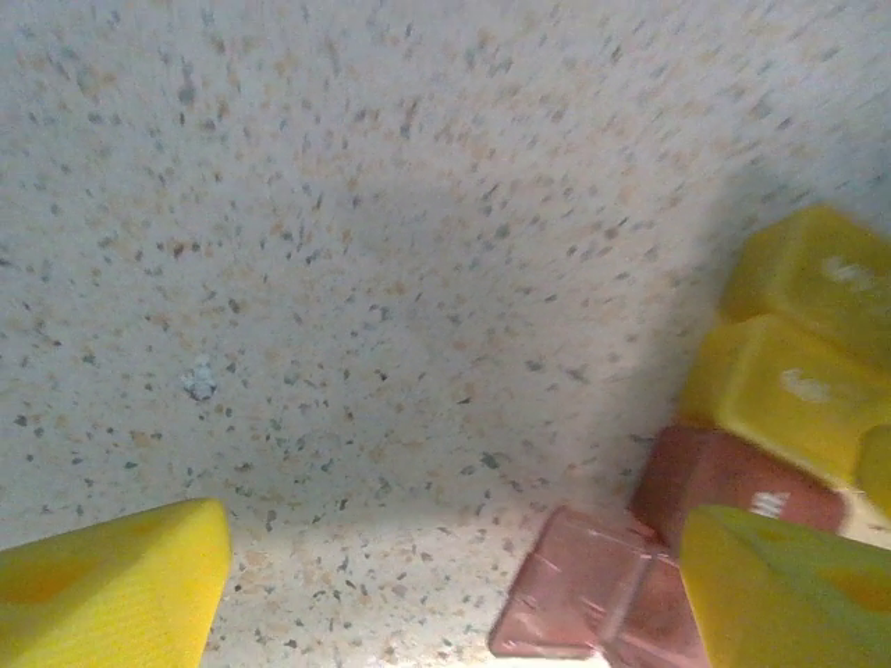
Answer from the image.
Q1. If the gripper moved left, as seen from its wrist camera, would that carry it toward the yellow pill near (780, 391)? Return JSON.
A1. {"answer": "no"}

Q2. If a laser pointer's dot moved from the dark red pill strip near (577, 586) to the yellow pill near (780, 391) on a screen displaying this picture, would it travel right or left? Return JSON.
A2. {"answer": "right"}

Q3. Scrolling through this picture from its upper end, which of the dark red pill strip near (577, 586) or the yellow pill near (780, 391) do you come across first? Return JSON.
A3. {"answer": "the yellow pill"}

